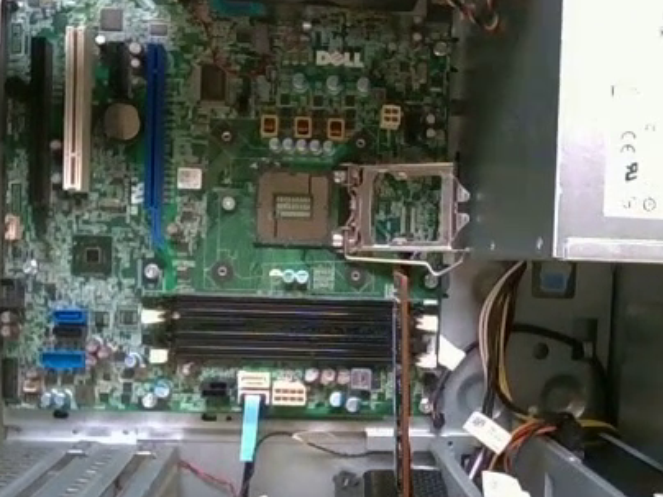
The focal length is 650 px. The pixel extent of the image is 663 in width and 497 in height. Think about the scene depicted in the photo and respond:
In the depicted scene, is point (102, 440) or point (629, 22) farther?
point (102, 440)

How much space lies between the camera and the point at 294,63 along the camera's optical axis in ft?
1.214

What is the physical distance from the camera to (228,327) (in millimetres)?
360

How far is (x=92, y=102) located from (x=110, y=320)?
0.120m

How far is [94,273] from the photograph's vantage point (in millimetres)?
362

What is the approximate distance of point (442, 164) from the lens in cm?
35.1

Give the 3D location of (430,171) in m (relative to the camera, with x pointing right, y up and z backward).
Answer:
(0.054, 0.041, -0.354)

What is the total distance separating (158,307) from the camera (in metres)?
0.350

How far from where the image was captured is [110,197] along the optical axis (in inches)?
14.32

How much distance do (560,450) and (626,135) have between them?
162 millimetres

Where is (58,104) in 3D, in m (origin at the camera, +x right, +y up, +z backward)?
(-0.149, 0.078, -0.362)

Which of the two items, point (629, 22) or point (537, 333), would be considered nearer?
point (629, 22)

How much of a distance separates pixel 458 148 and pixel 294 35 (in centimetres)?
11.3

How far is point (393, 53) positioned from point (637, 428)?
24.6 cm

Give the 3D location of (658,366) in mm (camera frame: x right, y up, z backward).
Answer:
(170, -61, -327)

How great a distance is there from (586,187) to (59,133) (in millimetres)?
275

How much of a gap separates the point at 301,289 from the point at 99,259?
0.113 meters

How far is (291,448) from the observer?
38.2 cm

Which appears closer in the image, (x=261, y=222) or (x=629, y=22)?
(x=629, y=22)

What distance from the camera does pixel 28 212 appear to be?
14.25 inches

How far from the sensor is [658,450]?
1.025ft
